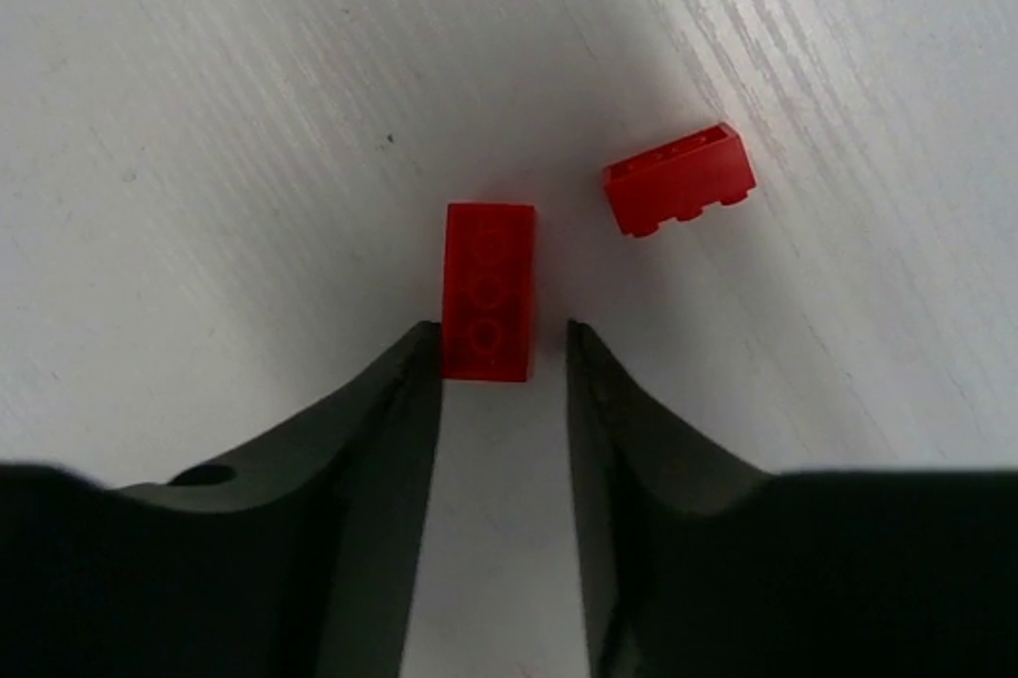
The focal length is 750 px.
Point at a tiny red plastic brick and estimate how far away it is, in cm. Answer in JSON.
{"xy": [488, 235], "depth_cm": 13.7}
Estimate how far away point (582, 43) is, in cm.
13.4
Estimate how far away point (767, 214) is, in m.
0.140
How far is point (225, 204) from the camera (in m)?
0.149
